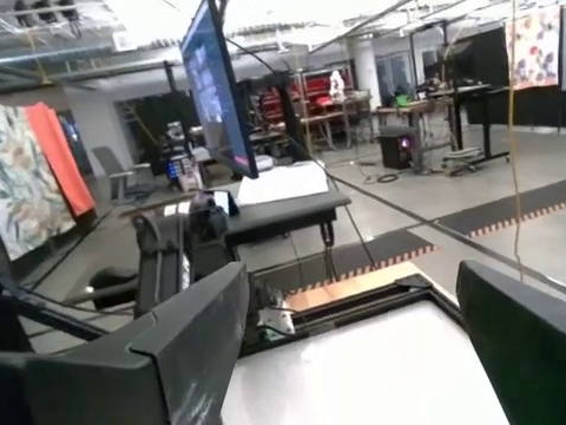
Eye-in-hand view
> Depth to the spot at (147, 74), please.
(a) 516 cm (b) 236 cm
a
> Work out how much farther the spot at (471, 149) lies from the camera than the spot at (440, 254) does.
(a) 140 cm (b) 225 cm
b
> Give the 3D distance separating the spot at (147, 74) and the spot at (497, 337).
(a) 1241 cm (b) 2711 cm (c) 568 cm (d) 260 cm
c
